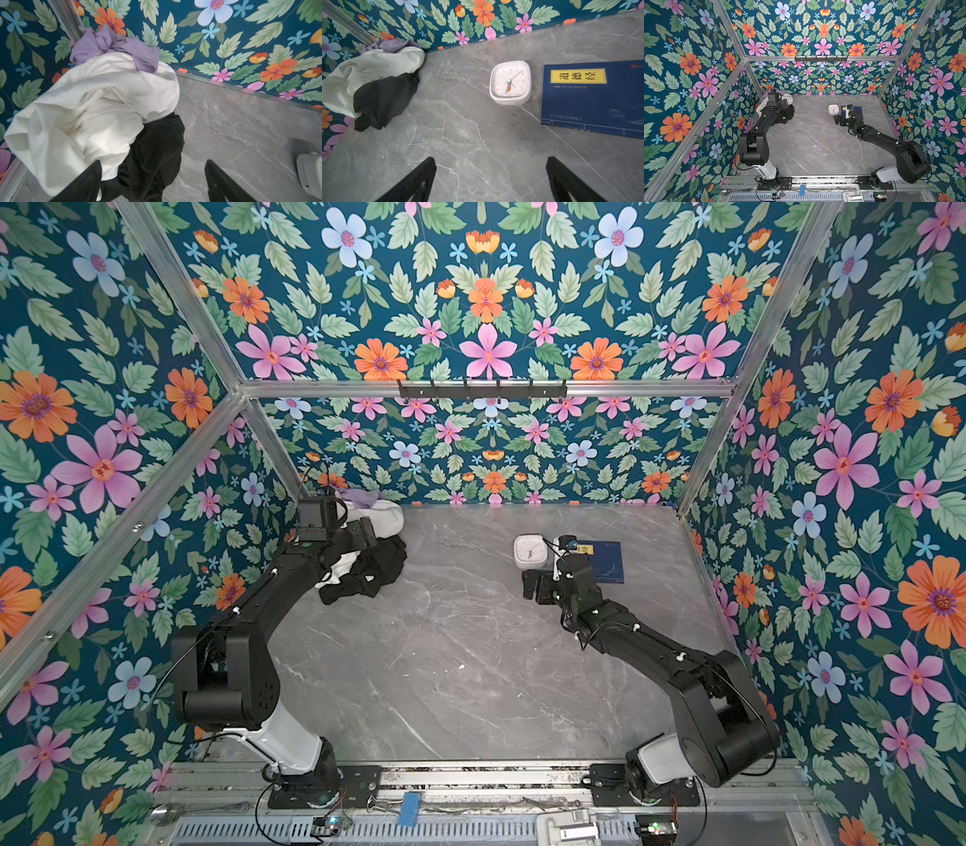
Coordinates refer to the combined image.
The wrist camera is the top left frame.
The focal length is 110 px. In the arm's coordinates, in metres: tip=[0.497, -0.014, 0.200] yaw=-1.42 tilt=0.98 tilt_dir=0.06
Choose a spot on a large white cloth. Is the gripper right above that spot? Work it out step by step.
Large white cloth: at (95, 105)
Spot straight below the gripper: (146, 168)
Error right in the picture ≈ -0.086 m
Error up in the picture ≈ 0.086 m
Picture right, in the arm's axes = (cos(yaw), sin(yaw)) = (cos(-1.42), sin(-1.42)) = (0.150, -0.989)
Picture up, in the arm's axes = (-sin(yaw), cos(yaw)) = (0.989, 0.150)
Move = error right · picture right + error up · picture up = -0.086 · (0.150, -0.989) + 0.086 · (0.989, 0.150) = (0.072, 0.098) m
New position = tip + move = (0.497, -0.014) + (0.072, 0.098) = (0.569, 0.084) m
Distance to move = √(0.072² + 0.098²) = 0.122 m
Lined up (within 0.02 m)? 0.122 ≥ 0.02, so no
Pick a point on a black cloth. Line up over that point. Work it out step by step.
Black cloth: at (156, 140)
Spot straight below the gripper: (146, 168)
Error right in the picture ≈ 0.017 m
Error up in the picture ≈ 0.040 m
Picture right, in the arm's axes = (cos(yaw), sin(yaw)) = (cos(-1.42), sin(-1.42)) = (0.150, -0.989)
Picture up, in the arm's axes = (-sin(yaw), cos(yaw)) = (0.989, 0.150)
Move = error right · picture right + error up · picture up = 0.017 · (0.150, -0.989) + 0.040 · (0.989, 0.150) = (0.042, -0.011) m
New position = tip + move = (0.497, -0.014) + (0.042, -0.011) = (0.539, -0.025) m
Distance to move = √(0.042² + (-0.011)²) = 0.043 m
Lined up already (within 0.02 m)? 0.043 ≥ 0.02, so no
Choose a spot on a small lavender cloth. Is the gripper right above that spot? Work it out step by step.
Small lavender cloth: at (108, 45)
Spot straight below the gripper: (146, 168)
Error right in the picture ≈ -0.089 m
Error up in the picture ≈ 0.214 m
Picture right, in the arm's axes = (cos(yaw), sin(yaw)) = (cos(-1.42), sin(-1.42)) = (0.150, -0.989)
Picture up, in the arm's axes = (-sin(yaw), cos(yaw)) = (0.989, 0.150)
Move = error right · picture right + error up · picture up = -0.089 · (0.150, -0.989) + 0.214 · (0.989, 0.150) = (0.198, 0.120) m
New position = tip + move = (0.497, -0.014) + (0.198, 0.120) = (0.695, 0.106) m
Distance to move = √(0.198² + 0.120²) = 0.232 m
Lined up (within 0.02 m)? 0.232 ≥ 0.02, so no
